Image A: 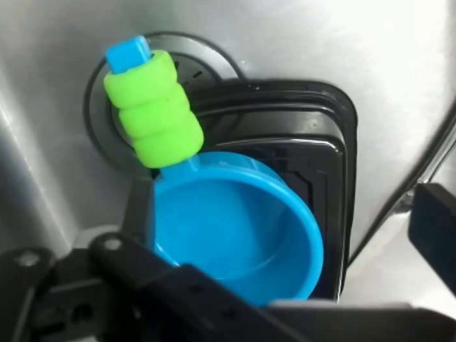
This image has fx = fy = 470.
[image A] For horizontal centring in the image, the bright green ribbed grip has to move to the right.
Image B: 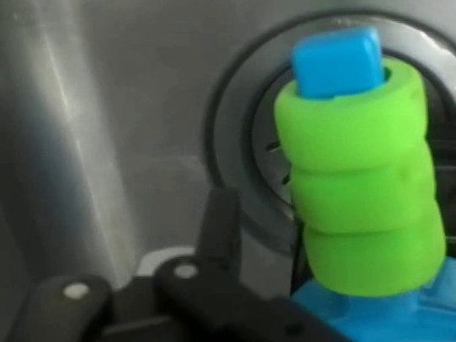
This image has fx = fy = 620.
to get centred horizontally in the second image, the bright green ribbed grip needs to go left.
